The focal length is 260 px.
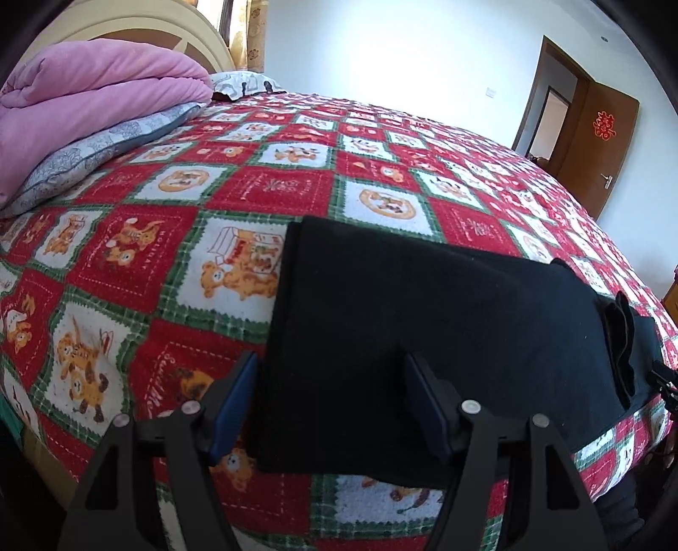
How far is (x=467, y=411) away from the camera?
0.222 ft

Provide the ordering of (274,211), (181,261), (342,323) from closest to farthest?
(342,323) < (181,261) < (274,211)

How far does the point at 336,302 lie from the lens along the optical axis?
121mm

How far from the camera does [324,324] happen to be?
0.12 meters

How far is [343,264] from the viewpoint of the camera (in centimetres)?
13.1

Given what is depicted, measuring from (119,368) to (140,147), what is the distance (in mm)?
396

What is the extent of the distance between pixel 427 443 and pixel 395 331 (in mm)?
56

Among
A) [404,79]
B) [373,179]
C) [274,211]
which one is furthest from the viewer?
[404,79]

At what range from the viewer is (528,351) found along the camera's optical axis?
12.3 cm

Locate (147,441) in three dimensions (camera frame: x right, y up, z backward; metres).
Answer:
(-0.056, -0.046, -0.054)

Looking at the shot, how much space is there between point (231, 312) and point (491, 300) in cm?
14.9

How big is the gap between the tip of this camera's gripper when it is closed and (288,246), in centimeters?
6.3

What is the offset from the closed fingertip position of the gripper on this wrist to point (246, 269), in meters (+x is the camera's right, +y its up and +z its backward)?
(-0.049, 0.046, -0.016)

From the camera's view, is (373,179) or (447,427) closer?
(447,427)

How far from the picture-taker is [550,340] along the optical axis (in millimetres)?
130

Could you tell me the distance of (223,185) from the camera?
20.6 cm

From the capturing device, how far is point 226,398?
76 mm

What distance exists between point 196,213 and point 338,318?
0.14 meters

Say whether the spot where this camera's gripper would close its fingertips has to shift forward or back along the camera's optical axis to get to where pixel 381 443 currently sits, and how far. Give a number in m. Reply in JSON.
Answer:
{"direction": "back", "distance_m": 0.036}

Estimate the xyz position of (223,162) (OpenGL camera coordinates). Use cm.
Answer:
(-11.7, 13.8, -24.2)

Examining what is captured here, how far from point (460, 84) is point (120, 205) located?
258.8 cm

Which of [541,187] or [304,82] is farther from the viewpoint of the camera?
[304,82]

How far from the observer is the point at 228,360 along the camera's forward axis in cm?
11.4

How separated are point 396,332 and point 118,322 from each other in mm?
153

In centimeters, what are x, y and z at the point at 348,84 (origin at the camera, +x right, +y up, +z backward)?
(14.2, 173.0, -169.0)

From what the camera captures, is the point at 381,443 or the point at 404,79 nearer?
the point at 381,443

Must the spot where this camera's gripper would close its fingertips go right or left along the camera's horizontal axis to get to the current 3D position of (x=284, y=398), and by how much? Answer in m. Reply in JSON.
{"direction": "left", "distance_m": 0.019}
